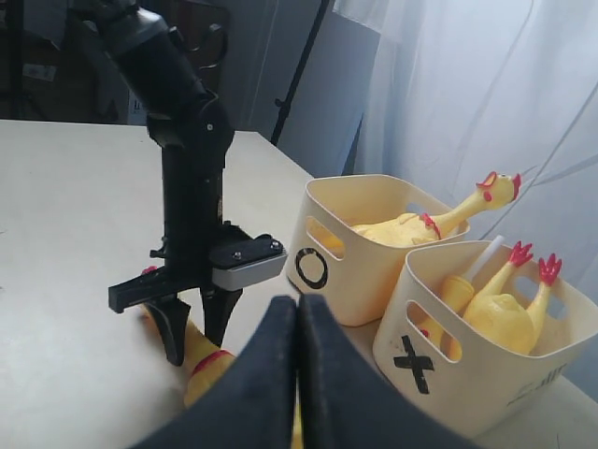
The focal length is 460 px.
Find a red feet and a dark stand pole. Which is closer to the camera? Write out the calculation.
Red feet: pixel (548, 268), depth ≈ 62.6 cm
Dark stand pole: pixel (285, 105), depth ≈ 128.5 cm
Depths: 62.6 < 128.5
Closer: red feet
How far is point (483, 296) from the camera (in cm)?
59.7
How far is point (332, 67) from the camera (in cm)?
141.0
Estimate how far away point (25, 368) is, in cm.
43.6
